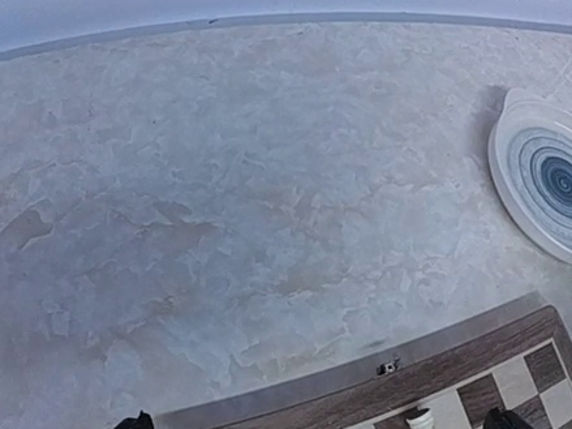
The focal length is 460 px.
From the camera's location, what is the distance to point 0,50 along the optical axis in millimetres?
403

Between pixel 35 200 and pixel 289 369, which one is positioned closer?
pixel 289 369

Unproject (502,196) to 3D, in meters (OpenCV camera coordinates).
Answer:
(0.188, -0.016, 0.370)

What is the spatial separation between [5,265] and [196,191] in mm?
153

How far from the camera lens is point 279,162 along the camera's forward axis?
1.193ft

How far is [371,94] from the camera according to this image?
41.9 centimetres

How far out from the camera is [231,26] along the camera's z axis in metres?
0.441

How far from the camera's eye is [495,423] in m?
0.085

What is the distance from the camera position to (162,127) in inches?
14.32

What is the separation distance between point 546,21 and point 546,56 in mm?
131

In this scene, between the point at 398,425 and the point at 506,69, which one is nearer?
the point at 398,425

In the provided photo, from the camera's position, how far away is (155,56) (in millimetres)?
403

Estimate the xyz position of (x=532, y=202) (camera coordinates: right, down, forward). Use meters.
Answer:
(0.221, -0.011, 0.374)

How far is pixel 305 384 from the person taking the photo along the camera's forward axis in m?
0.282

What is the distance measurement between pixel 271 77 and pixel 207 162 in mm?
111

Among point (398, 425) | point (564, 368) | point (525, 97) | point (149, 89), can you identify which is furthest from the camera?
point (525, 97)

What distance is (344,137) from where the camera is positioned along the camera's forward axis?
38.7cm

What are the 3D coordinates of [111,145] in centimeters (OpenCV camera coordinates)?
(-14.0, -5.5, 34.8)

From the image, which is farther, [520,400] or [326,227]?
[326,227]

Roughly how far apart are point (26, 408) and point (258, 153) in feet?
0.835

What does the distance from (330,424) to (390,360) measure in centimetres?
7.1

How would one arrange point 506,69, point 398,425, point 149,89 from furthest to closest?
point 506,69 > point 149,89 > point 398,425
